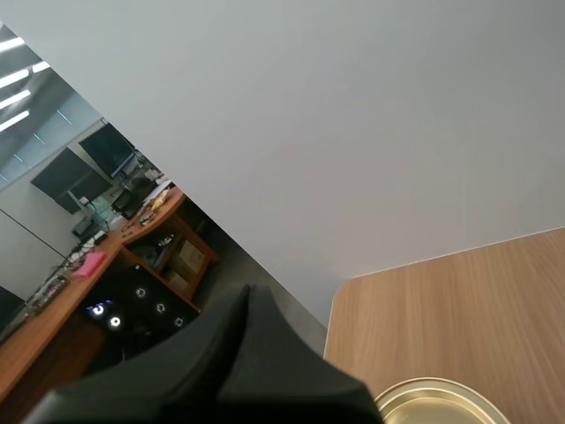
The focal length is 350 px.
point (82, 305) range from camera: 70.0in
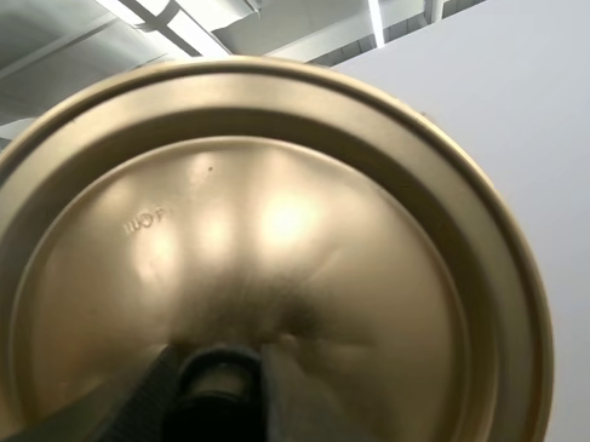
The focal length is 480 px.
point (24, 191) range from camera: 5.3in
